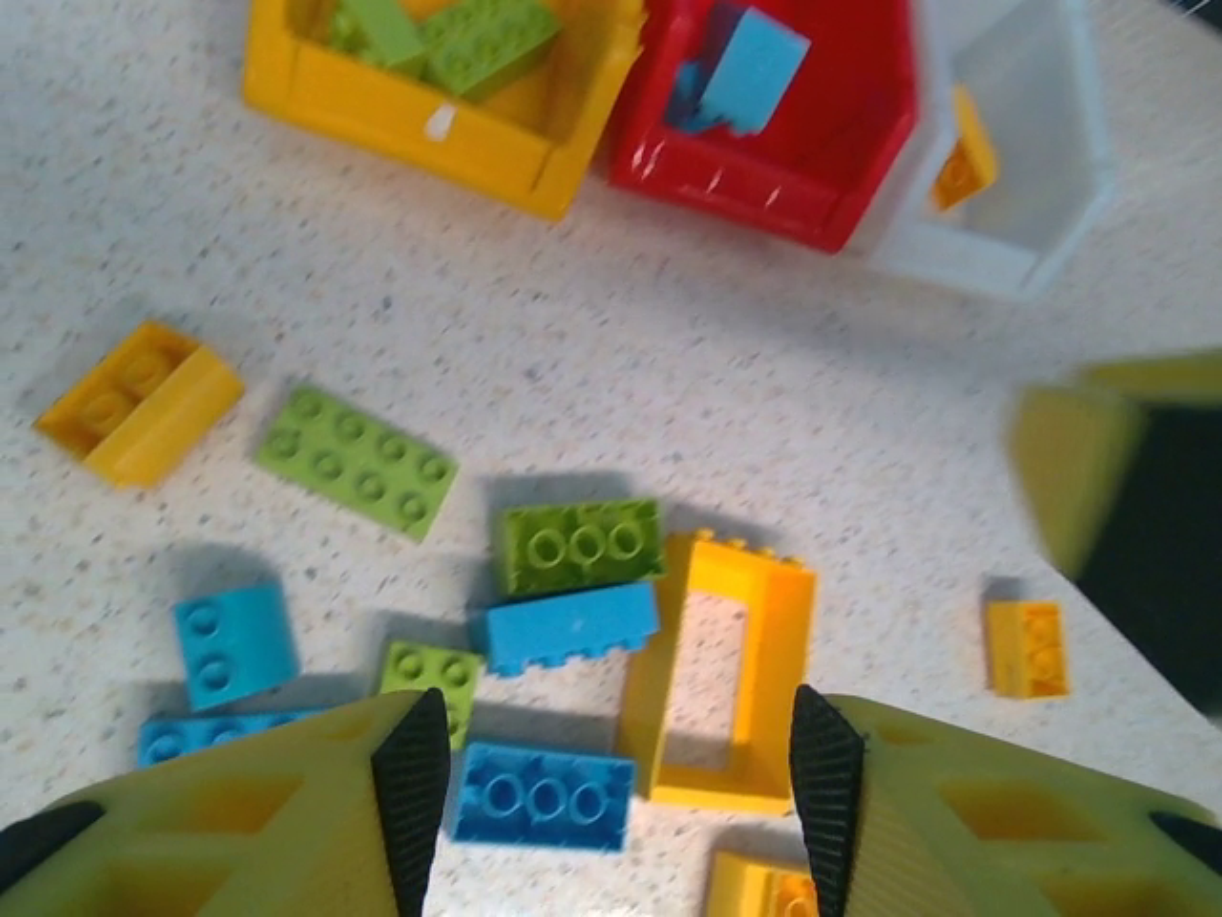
which direction does the dark green brick at (579, 545) need to be dragged to reach the flat green plate at (358, 459), right or left?
(A) left
(B) right
-> A
Is the width of the dark green brick at (579, 545) greater than 0.01 meters?
(A) No
(B) Yes
-> B
In this photo, with respect to the flat green plate at (358, 459), does the tilted yellow brick at (138, 402) appear left or right?
(A) right
(B) left
-> B
Which way across the photo must the flat green plate at (358, 459) be dragged so that it reaches the blue block at (568, 625)? Select right or left.
(A) left
(B) right
-> B
The blue block at (568, 625) doesn't move. Which way, right or left, does the small blue cube at (233, 642) need to travel in the image to reach it?
(A) right
(B) left
-> A
In the image, should the tilted yellow brick at (138, 402) move up or down to reach the blue block at (568, 625)?
(A) down
(B) up
-> A
